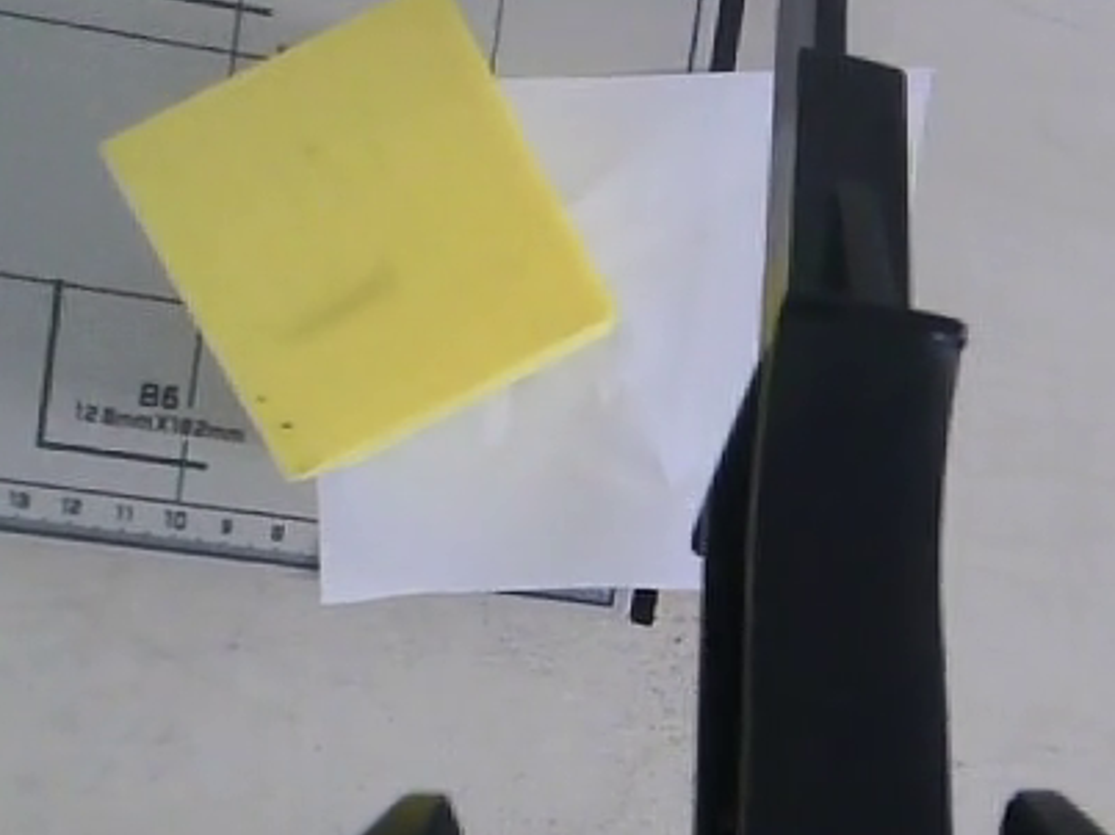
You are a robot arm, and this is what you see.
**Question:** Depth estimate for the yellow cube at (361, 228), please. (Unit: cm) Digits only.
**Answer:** 22.1

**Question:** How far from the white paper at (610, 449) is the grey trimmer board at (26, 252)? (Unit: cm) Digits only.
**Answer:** 12.1

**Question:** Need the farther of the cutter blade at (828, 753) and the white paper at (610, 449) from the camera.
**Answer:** white paper

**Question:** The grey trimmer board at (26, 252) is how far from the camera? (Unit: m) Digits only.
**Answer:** 0.273

